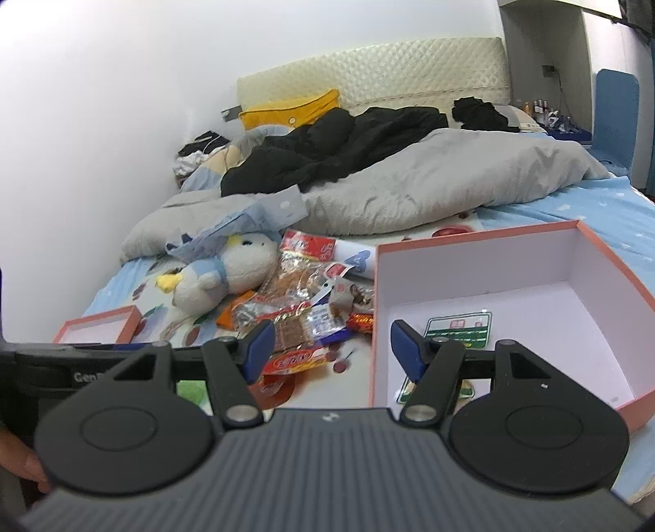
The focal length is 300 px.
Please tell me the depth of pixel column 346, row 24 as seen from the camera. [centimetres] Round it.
around 153 centimeters
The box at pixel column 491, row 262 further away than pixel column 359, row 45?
no
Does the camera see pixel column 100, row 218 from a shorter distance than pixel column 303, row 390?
no
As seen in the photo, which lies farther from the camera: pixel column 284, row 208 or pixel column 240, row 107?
pixel column 240, row 107
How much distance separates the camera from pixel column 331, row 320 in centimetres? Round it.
around 46 centimeters
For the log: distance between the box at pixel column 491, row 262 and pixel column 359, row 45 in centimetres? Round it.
around 180 centimeters
